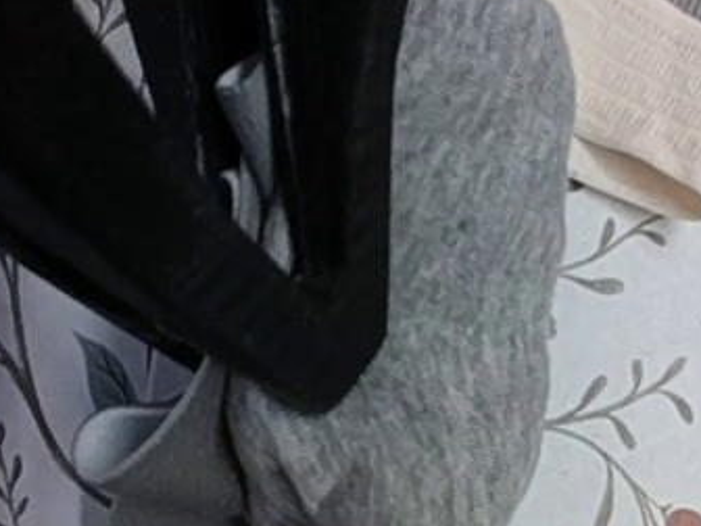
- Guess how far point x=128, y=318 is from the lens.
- ~7.5 centimeters
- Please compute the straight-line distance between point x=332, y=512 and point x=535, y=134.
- ~5.3 centimeters
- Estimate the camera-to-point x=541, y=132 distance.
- ~8.8 centimeters
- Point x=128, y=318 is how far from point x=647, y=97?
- ~10.4 centimeters
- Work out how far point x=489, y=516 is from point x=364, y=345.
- ~2.5 centimeters
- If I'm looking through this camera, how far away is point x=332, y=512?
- ~8.0 centimeters
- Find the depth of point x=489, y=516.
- ~7.9 centimeters
